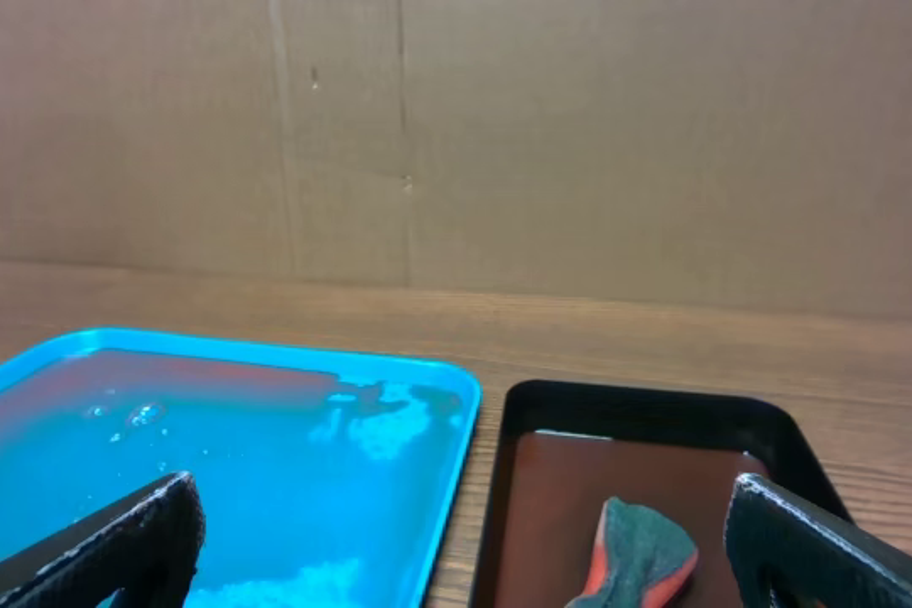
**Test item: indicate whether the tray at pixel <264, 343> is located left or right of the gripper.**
Left.

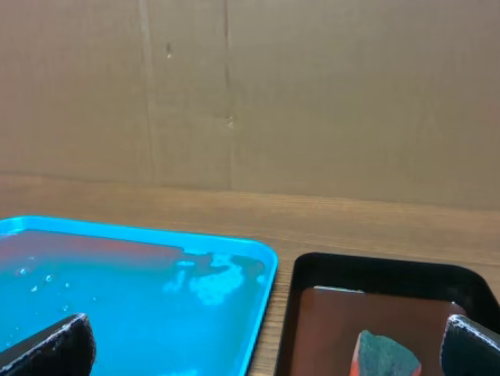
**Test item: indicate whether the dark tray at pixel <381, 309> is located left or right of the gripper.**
Right.

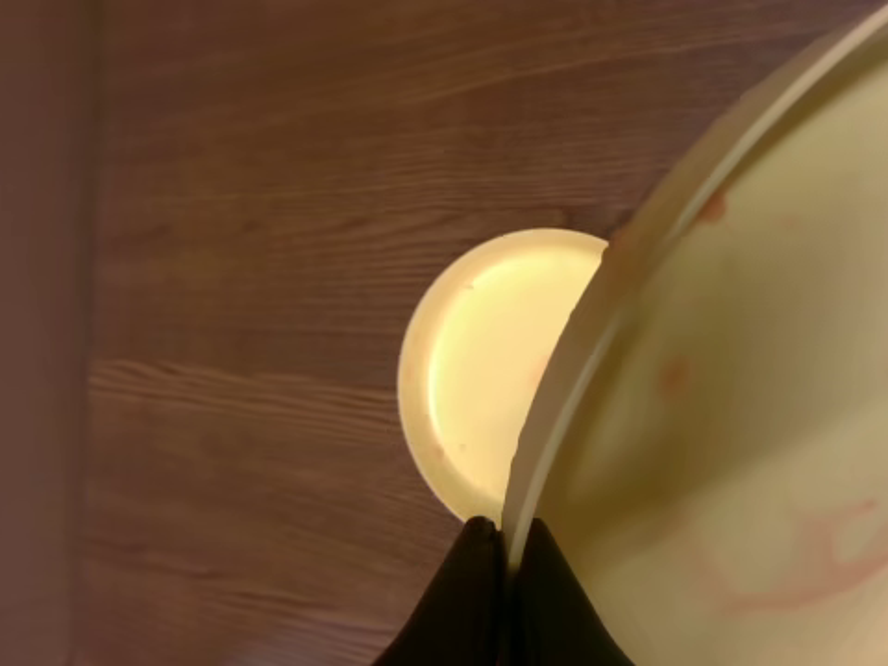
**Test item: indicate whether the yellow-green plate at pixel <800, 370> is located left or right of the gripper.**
Right.

